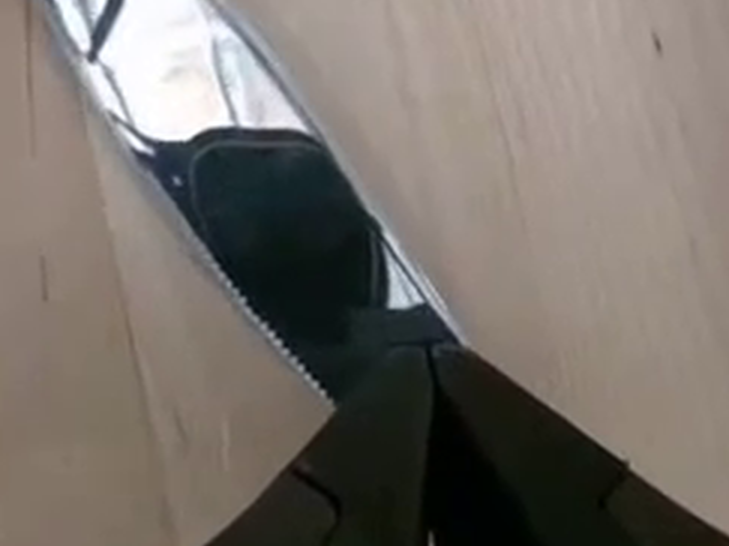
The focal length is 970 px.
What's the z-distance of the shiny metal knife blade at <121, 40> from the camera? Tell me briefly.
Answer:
About 104 mm.
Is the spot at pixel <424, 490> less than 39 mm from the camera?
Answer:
no
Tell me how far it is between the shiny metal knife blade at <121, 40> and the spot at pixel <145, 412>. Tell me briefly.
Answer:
41 mm or so.
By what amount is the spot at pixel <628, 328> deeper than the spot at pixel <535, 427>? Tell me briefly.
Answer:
Approximately 30 mm.
